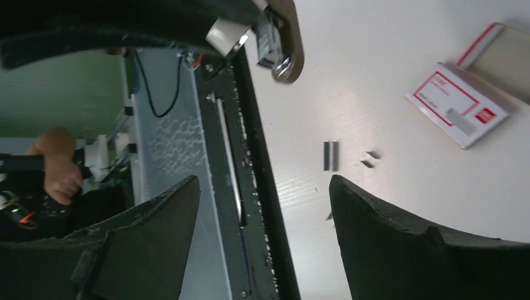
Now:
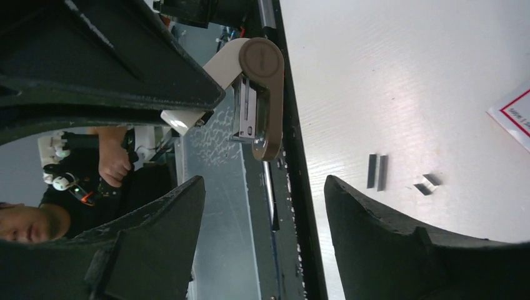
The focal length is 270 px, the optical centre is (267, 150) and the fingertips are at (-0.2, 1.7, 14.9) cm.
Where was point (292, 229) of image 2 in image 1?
[260, 221]
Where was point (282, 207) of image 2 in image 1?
[249, 203]
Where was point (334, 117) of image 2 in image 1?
[292, 115]
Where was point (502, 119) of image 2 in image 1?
[415, 101]
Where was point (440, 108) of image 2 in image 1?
[374, 98]
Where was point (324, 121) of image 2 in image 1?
[283, 120]
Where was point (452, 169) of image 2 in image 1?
[387, 144]
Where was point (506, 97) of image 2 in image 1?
[415, 85]
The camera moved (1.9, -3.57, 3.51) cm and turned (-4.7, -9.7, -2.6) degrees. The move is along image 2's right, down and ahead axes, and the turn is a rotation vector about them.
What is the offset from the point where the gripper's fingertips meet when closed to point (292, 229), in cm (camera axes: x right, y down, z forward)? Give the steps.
Same point in image 1: (260, 221)
Lens distortion: small
Corrected for the turn = (260, 221) rotated by (4.7, 9.7, 2.6) degrees = (303, 199)
Disparity in y = 199 − 229 = -30 px
Pixels from centre = 199 − 150 = 49 px
Depth = (focal length × move down − pixels from centre × move ahead) ÷ disparity = (270 × (-3.57) − 49 × 3.51) ÷ (-30) = (-963.9 − 171.99) ÷ (-30) = -1135.89 ÷ (-30) = 37.9 cm
Right of the camera = (x − centre x) × depth ÷ focal length = (292 − 267) × 37.9 ÷ 270 = 3.5 cm
Down from the camera = (y − centre y) × depth ÷ focal length = (229 − 150) × 37.9 ÷ 270 = 11.1 cm
Offset = (right, down, depth) − fingertips = (3.5, 11.1, 37.9) − (-0.2, 1.7, 14.9) = (3.7, 9.4, 23.0) cm
Between the fingers? no
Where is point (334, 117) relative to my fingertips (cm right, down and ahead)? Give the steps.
Same point in image 1: (292, 115)
Lens distortion: small
Corrected for the turn = (292, 115) rotated by (4.7, 9.7, 2.6) degrees = (342, 93)
Disparity in y = 93 − 117 = -24 px
Pixels from centre = 93 − 150 = -57 px
Depth = (focal length × move down − pixels from centre × move ahead) ÷ disparity = (270 × (-3.57) − (-57) × 3.51) ÷ (-24) = (-963.9 − (-200.07)) ÷ (-24) = -763.83 ÷ (-24) = 31.8 cm
Right of the camera = (x − centre x) × depth ÷ focal length = (334 − 267) × 31.8 ÷ 270 = 7.9 cm
Down from the camera = (y − centre y) × depth ÷ focal length = (117 − 150) × 31.8 ÷ 270 = -3.9 cm
Offset = (right, down, depth) − fingertips = (7.9, -3.9, 31.8) − (-0.2, 1.7, 14.9) = (8.1, -5.6, 16.9) cm
Between the fingers? no
